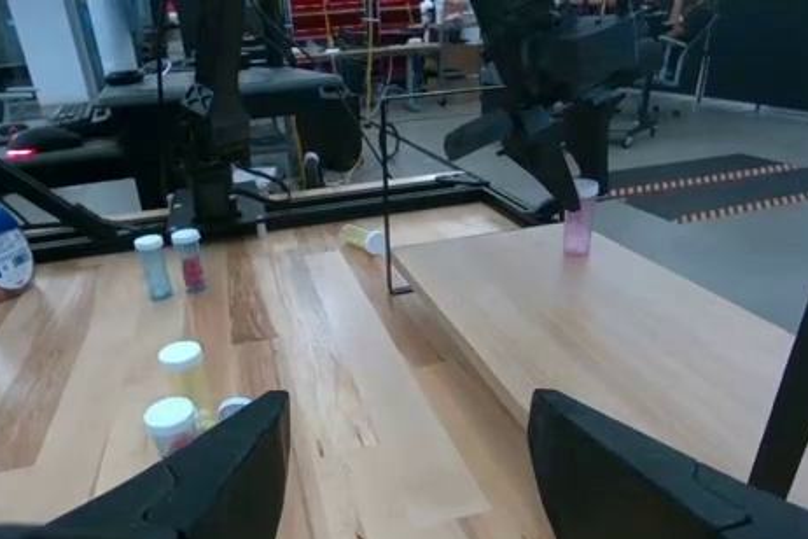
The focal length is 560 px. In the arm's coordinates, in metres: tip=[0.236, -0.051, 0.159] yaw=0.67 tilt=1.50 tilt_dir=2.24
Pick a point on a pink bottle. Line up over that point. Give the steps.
Pink bottle: pixel (579, 217)
Going straight down, the gripper lands: below the image
Offset right in the image ≈ 0.170 m
Offset up in the image ≈ 0.373 m
Image right, in the arm's axes = (cos(yaw), sin(yaw)) = (cos(0.67), sin(0.67)) = (0.784, 0.621)
Image up, in the arm's axes = (-sin(yaw), cos(yaw)) = (-0.621, 0.784)
Move = offset right · image right + offset up · image up = 0.170 · (0.784, 0.621) + 0.373 · (-0.621, 0.784) = (-0.098, 0.398) m
Target = tip + move = (0.236, -0.051) + (-0.098, 0.398) = (0.138, 0.347) m
Length of the move = √((-0.098)² + 0.398²) = 0.410 m
Lined up before the move (within 0.02 m)? 0.410 ≥ 0.02, so no
